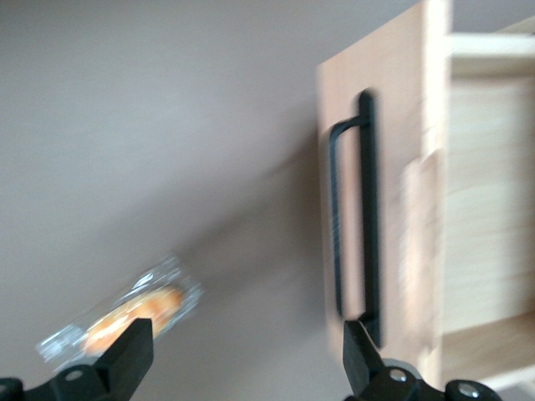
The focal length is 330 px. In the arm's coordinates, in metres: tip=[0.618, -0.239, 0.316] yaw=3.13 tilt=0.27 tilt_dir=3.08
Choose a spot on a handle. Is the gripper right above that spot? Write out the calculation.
Handle: pixel (367, 217)
Where the gripper would land: (202, 205)
Offset right in the picture ≈ 0.114 m
Offset up in the picture ≈ 0.024 m (as if seen from straight overhead; perspective puts the point's pixel below the landing spot)
Picture right, in the arm's axes = (cos(yaw), sin(yaw)) = (cos(3.13), sin(3.13)) = (-1.000, 0.012)
Picture up, in the arm's axes = (-sin(yaw), cos(yaw)) = (-0.012, -1.000)
Move = offset right × picture right + offset up × picture up = 0.114 × (-1.000, 0.012) + 0.024 × (-0.012, -1.000) = (-0.114, -0.023) m
Target = tip + move = (0.618, -0.239) + (-0.114, -0.023) = (0.504, -0.262) m
Distance to move = √((-0.114)² + (-0.023)²) = 0.116 m
Lined up (within 0.02 m)? 0.116 ≥ 0.02, so no
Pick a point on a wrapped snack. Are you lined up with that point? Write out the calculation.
Wrapped snack: pixel (125, 313)
Where the gripper would land: (202, 205)
Offset right in the picture ≈ -0.108 m
Offset up in the picture ≈ -0.136 m
Picture right, in the arm's axes = (cos(yaw), sin(yaw)) = (cos(3.13), sin(3.13)) = (-1.000, 0.012)
Picture up, in the arm's axes = (-sin(yaw), cos(yaw)) = (-0.012, -1.000)
Move = offset right × picture right + offset up × picture up = -0.108 × (-1.000, 0.012) + (-0.136) × (-0.012, -1.000) = (0.110, 0.135) m
Target = tip + move = (0.618, -0.239) + (0.110, 0.135) = (0.728, -0.104) m
Distance to move = √(0.110² + 0.135²) = 0.174 m
Lined up (within 0.02 m)? 0.174 ≥ 0.02, so no
